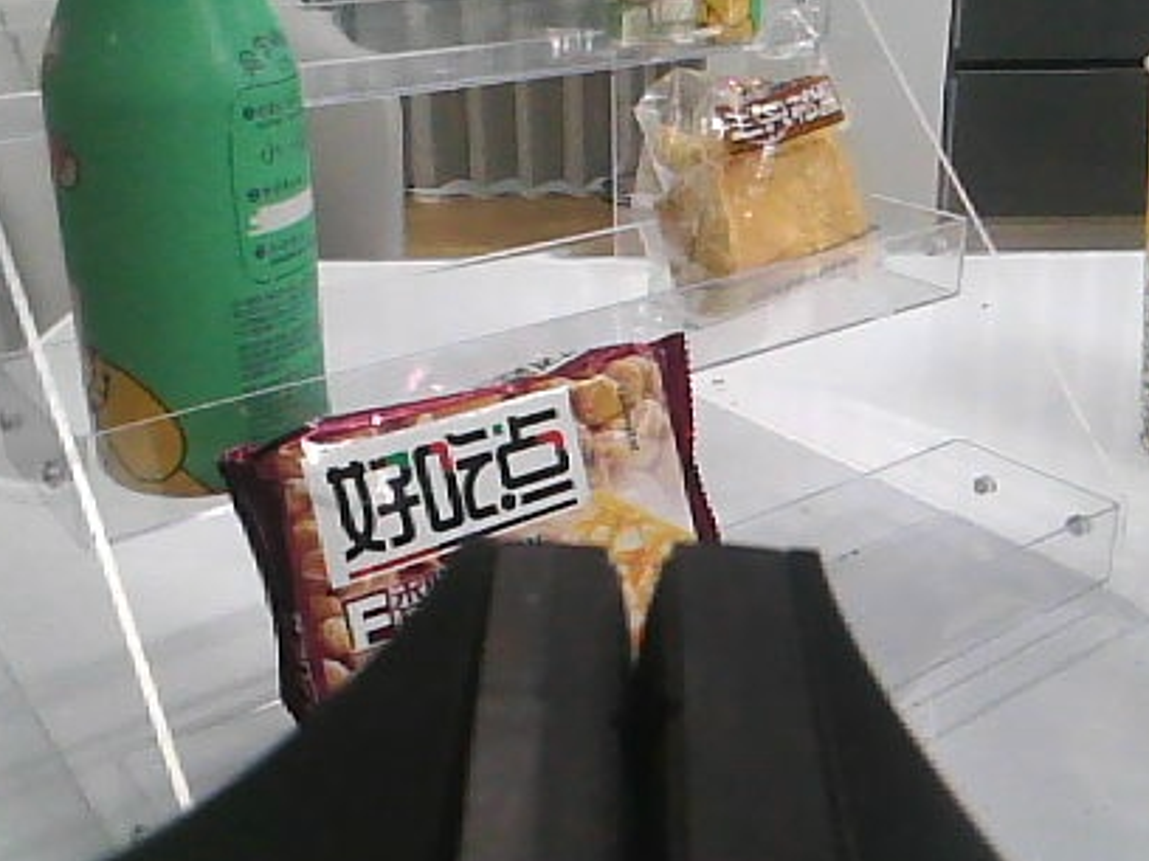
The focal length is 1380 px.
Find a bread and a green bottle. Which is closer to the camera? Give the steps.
Bread: at (758, 181), depth ~ 49.2 cm
Green bottle: at (176, 139), depth ~ 34.5 cm
Compare the depths: 34.5 < 49.2
Answer: green bottle
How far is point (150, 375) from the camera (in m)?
0.366
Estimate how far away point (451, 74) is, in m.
0.439
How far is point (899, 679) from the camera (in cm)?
46.9
